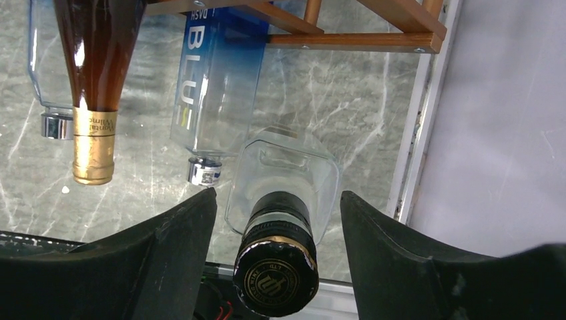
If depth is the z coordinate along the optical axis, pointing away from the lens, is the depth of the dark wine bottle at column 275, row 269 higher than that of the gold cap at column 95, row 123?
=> No.
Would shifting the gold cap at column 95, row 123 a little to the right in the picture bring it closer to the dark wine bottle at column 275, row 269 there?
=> Yes.
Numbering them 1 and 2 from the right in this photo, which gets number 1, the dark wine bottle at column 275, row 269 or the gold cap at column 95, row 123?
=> The dark wine bottle.
